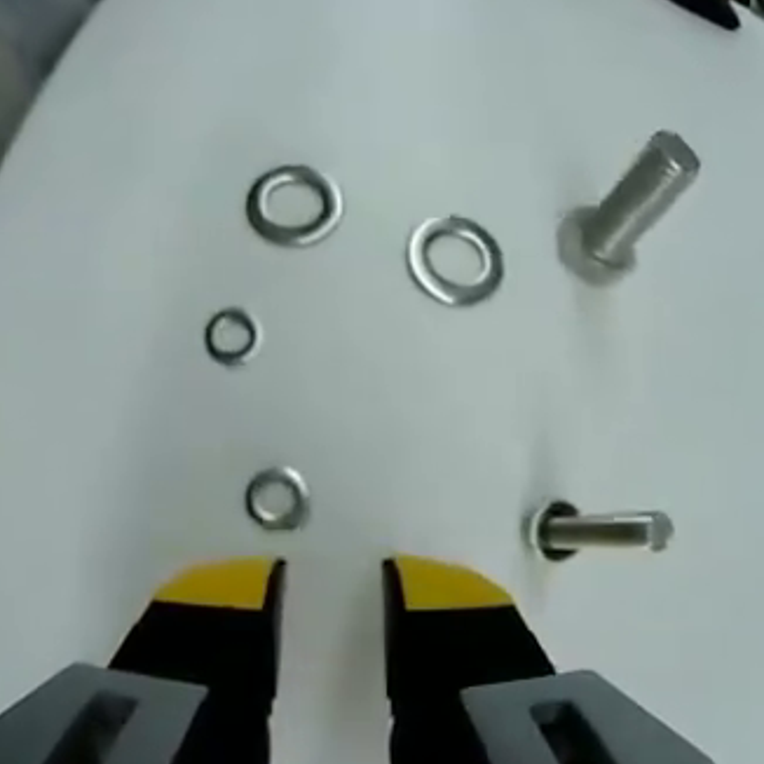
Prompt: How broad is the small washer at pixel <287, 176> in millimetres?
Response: 35 mm

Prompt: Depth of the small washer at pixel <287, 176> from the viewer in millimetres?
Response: 183 mm

